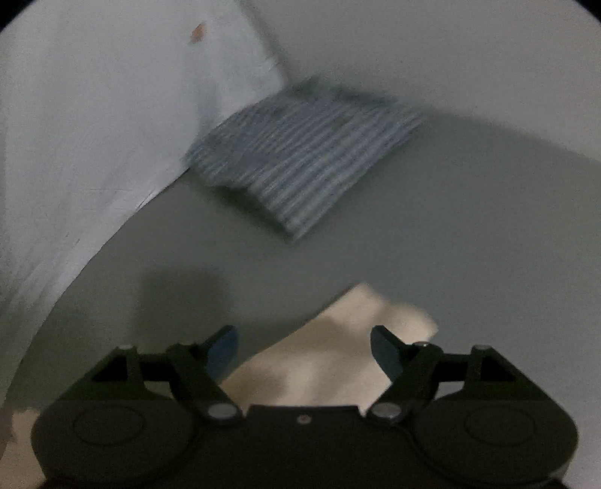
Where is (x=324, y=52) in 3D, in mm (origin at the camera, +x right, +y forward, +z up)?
(31, 366, 337)

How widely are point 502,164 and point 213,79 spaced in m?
0.474

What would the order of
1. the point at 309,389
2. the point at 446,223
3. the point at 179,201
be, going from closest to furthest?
the point at 309,389, the point at 446,223, the point at 179,201

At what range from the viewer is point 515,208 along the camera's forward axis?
20.1cm

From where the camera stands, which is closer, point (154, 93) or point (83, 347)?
point (83, 347)

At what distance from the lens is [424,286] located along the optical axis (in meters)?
0.183

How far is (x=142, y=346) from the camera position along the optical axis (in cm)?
20.7

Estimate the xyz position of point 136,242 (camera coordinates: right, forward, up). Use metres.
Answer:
(-0.210, 0.302, 0.019)

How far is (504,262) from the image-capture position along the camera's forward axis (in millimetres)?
174

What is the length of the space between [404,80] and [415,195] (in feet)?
0.743

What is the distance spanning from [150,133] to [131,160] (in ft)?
0.184

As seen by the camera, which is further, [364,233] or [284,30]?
[284,30]

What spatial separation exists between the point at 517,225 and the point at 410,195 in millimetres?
104

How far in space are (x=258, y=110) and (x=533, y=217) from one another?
314 mm

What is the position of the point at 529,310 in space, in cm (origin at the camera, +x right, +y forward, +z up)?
(15.7, 14.7, -3.7)

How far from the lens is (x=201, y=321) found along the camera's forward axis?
210 mm

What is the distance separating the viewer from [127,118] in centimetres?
34.7

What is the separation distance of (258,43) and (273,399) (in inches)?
21.80

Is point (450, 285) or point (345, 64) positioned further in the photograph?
point (345, 64)

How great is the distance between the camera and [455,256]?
0.190 m

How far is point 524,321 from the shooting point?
144 mm

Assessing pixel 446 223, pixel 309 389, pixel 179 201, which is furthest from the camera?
pixel 179 201

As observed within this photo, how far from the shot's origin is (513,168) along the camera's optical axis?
0.754 feet
